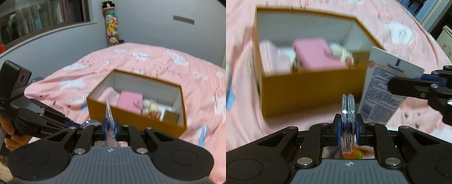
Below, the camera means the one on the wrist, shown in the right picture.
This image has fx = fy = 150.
Q1. Please determine whether the Vaseline tube seen at (380, 96) is closer to the camera than the round compact seen at (347, 120).
A1. No.

Q2. Which has more distance from the camera: point (387, 89) or point (393, 23)?
A2. Point (393, 23).

Q3. How far from the camera would you say point (333, 99) is (cm)?
A3. About 32.1 cm.

Q4. Need the camera-distance difference: point (440, 29) minus point (349, 57). Report lengths in cm.
A4. About 142.3 cm.

